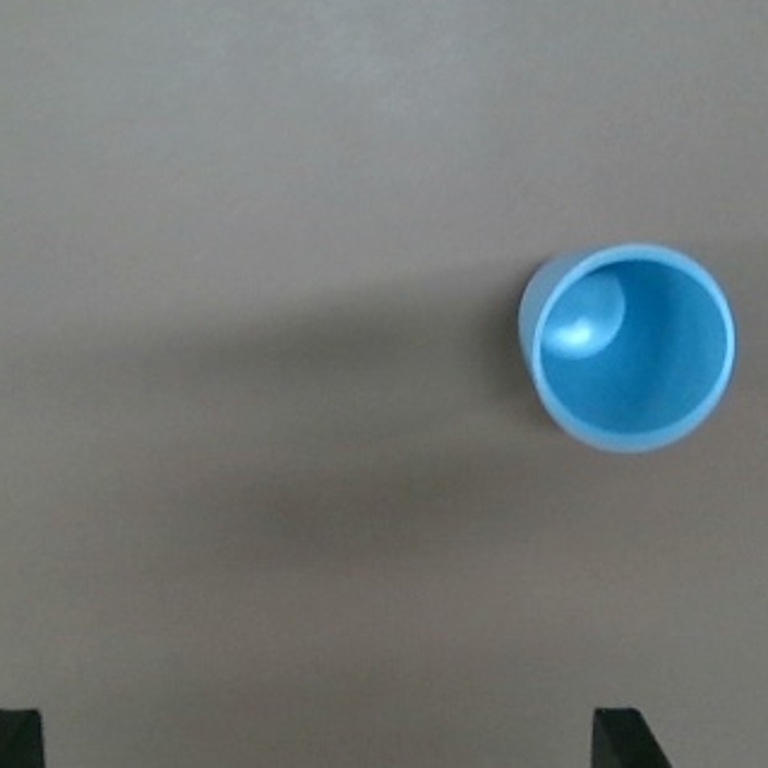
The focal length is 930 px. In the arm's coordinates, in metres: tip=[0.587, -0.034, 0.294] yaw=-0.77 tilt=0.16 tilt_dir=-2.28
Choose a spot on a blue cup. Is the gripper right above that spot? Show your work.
Blue cup: at (625, 325)
Spot straight below the gripper: (351, 348)
Gap right in the image ≈ 0.133 m
Gap up in the image ≈ 0.011 m
Image right, in the arm's axes = (cos(yaw), sin(yaw)) = (cos(-0.77), sin(-0.77)) = (0.718, -0.696)
Image up, in the arm's axes = (-sin(yaw), cos(yaw)) = (0.696, 0.718)
Move = gap right × image right + gap up × image up = 0.133 × (0.718, -0.696) + 0.011 × (0.696, 0.718) = (0.103, -0.085) m
Goal = tip + move = (0.587, -0.034) + (0.103, -0.085) = (0.690, -0.119) m
Distance to move = √(0.103² + (-0.085)²) = 0.134 m
Lined up (within 0.02 m)? 0.134 ≥ 0.02, so no
